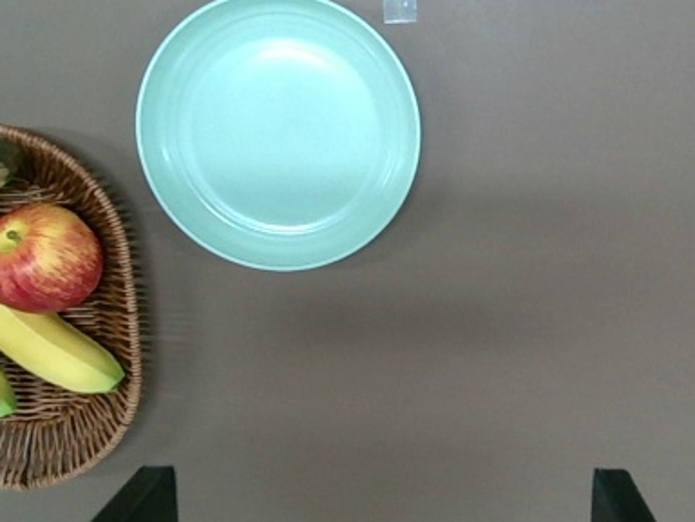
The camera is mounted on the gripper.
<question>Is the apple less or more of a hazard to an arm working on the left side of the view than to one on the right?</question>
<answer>more</answer>
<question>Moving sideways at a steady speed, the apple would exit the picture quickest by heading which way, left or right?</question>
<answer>left</answer>
